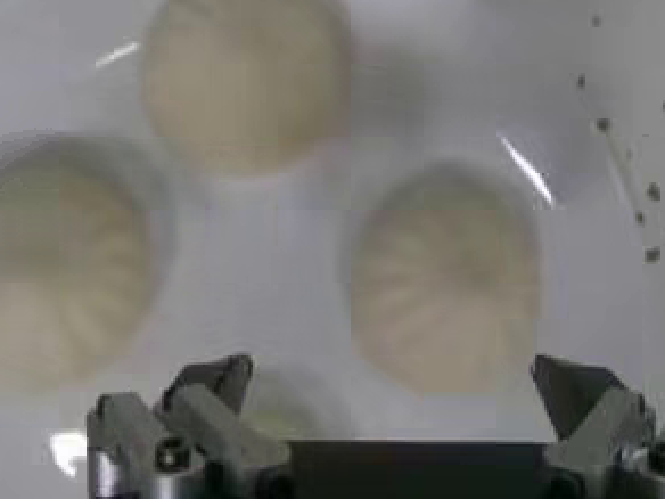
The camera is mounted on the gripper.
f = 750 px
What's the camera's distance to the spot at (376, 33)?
About 31 centimetres.

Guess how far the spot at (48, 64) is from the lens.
About 28 centimetres.

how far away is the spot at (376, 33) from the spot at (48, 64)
About 13 centimetres.

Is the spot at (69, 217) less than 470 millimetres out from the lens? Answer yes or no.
Yes.

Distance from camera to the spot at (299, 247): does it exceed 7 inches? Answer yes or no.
Yes.

